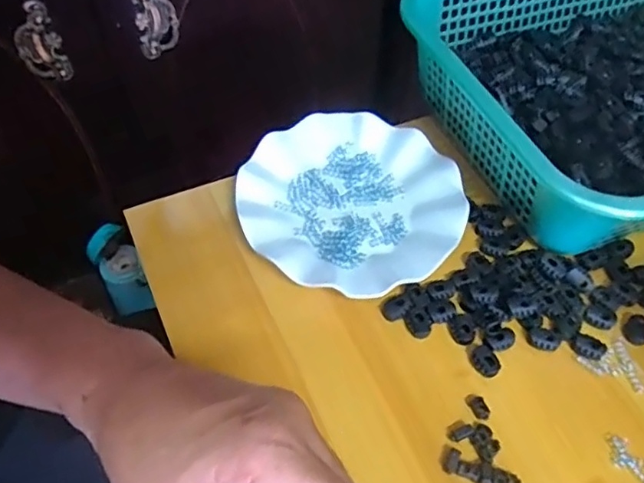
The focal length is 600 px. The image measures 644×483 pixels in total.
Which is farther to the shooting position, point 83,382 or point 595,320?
point 595,320

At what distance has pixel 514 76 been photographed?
1.834ft

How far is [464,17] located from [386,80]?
19.4cm

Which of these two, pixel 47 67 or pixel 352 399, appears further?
pixel 47 67

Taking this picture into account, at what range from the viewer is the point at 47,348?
0.289 metres

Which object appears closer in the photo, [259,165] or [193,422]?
[193,422]

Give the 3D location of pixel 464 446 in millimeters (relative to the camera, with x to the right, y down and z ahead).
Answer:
(92, 133, 388)

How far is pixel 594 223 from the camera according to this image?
0.441 metres

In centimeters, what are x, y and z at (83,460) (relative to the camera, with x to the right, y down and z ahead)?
(-17.3, 15.9, 43.0)

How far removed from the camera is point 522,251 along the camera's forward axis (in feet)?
1.580

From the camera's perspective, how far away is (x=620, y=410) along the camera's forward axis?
16.01 inches

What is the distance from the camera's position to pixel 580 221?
0.445m

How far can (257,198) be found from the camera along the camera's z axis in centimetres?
49.0

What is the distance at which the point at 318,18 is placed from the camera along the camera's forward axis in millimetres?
698

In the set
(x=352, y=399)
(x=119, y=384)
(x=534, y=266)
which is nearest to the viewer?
(x=119, y=384)

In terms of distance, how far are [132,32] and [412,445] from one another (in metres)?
0.482

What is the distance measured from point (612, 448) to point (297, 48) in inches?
20.76

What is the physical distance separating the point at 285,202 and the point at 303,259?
6.4 centimetres

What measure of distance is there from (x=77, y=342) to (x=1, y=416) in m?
0.209

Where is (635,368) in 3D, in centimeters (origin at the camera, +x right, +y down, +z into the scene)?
(22.2, 9.0, 42.6)

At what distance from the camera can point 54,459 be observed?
1.389ft

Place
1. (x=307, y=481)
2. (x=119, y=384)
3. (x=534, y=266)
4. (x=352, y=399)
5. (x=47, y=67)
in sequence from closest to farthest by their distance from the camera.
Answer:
(x=307, y=481)
(x=119, y=384)
(x=352, y=399)
(x=534, y=266)
(x=47, y=67)

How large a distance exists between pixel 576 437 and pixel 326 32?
519 mm
